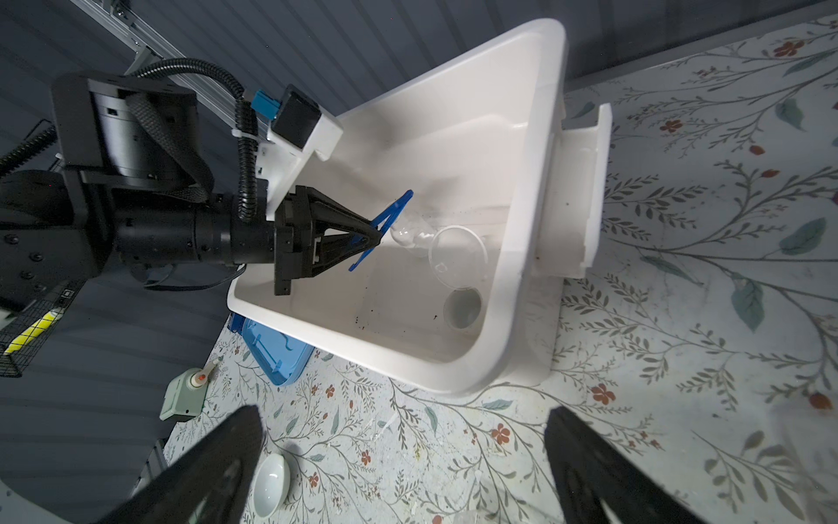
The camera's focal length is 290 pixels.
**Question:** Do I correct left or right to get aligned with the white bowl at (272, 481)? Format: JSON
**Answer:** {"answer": "left"}

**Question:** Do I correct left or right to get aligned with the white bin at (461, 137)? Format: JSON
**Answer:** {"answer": "right"}

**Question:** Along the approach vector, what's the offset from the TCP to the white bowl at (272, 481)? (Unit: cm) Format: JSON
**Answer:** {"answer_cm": 17.2}

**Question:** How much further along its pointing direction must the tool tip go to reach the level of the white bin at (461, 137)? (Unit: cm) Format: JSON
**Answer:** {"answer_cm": 25.4}

